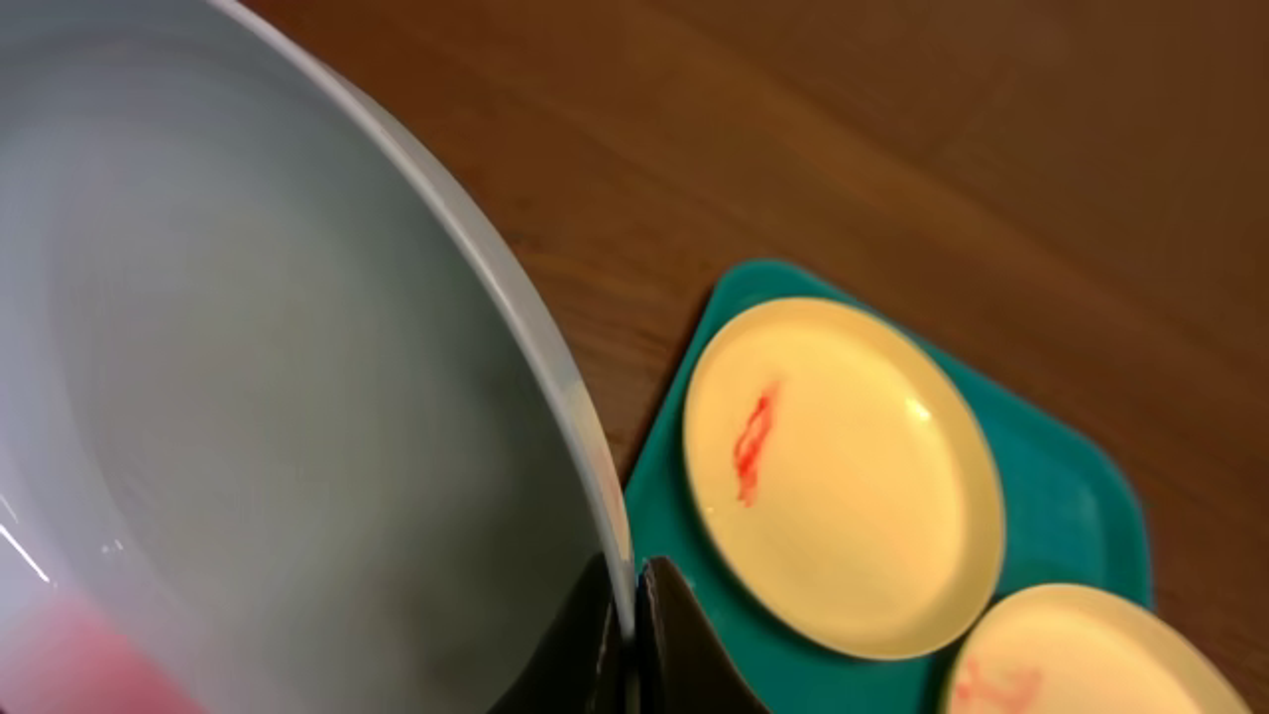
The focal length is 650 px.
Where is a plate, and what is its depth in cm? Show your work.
Location: (843, 478)
Opposite edges: (739, 315), (947, 642)
Apparent span = √((947 − 739)² + (642 − 315)²) = 388 px
True span ≈ 18.8 cm
Distance = focal length × true span ÷ apparent span = 650 × 18.8 ÷ 388 = 31.5 cm
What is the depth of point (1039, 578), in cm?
35.9
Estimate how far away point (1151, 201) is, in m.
0.473
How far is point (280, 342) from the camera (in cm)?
11.2
